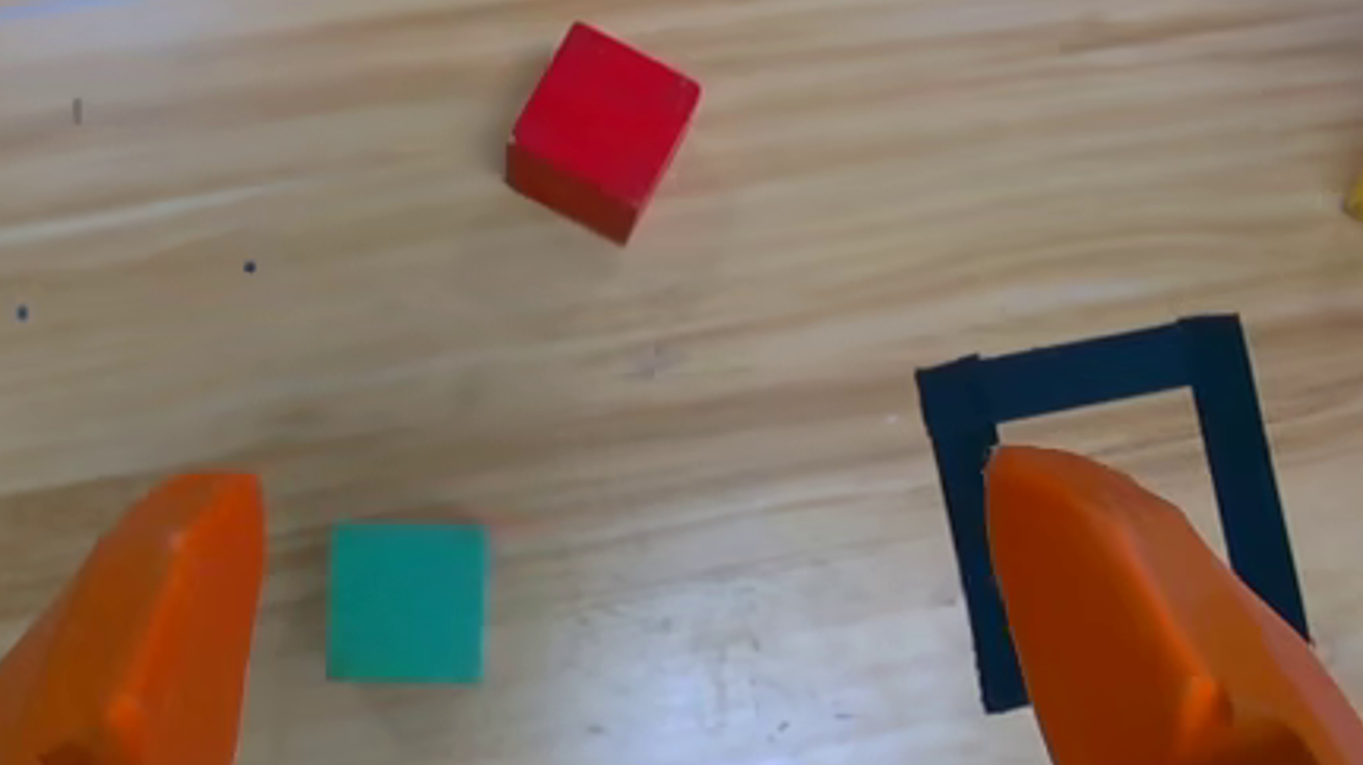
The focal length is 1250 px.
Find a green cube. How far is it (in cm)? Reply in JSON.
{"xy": [403, 580], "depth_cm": 32.0}
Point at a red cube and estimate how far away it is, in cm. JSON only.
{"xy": [605, 121], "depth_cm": 33.4}
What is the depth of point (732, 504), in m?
0.366
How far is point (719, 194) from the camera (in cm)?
37.5
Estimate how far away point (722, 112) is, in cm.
37.7
